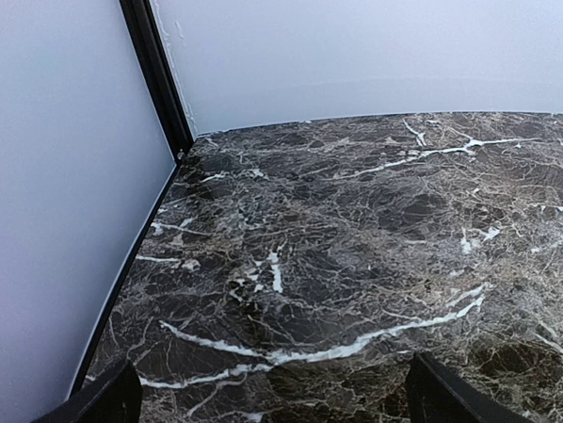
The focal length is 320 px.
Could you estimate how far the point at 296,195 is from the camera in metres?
0.302

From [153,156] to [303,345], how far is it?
321mm

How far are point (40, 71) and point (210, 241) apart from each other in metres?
0.219

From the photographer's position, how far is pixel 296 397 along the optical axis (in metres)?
0.163

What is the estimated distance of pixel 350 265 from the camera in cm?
23.0

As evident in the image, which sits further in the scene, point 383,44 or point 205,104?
point 205,104

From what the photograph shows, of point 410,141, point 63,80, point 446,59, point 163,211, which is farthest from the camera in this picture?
point 446,59

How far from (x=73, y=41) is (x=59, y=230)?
0.190 metres

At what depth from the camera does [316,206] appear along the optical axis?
28.6 centimetres

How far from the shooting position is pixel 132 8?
0.334m

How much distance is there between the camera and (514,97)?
0.388 m

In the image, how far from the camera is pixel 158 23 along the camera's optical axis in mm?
370

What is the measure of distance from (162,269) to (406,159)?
0.856 feet

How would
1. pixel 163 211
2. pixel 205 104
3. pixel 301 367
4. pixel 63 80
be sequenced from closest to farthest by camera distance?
1. pixel 301 367
2. pixel 63 80
3. pixel 163 211
4. pixel 205 104

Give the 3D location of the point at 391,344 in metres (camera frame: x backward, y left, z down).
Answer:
(-0.178, -0.067, 0.081)

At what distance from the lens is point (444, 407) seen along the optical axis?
6.8 cm

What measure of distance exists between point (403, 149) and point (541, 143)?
0.193 m

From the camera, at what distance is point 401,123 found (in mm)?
381

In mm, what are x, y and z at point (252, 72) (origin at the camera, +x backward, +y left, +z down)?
(-416, 38, -192)

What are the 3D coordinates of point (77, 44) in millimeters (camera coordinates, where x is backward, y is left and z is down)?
(-253, 207, -171)

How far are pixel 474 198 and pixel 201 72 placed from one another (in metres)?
0.378

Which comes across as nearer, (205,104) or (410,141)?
(410,141)
